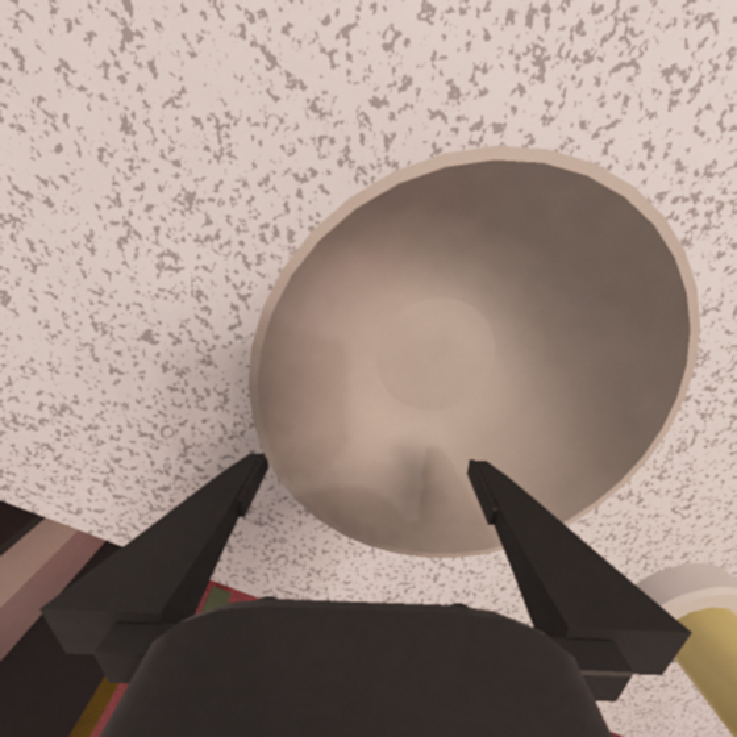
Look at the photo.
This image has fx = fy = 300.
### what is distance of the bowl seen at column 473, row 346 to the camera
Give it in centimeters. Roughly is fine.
15 cm

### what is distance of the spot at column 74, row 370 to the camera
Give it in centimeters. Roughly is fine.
15 cm

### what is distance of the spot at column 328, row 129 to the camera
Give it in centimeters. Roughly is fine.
12 cm

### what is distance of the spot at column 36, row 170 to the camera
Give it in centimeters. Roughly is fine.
12 cm

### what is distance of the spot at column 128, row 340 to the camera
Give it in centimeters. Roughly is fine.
15 cm

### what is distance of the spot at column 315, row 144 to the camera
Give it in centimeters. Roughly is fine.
12 cm

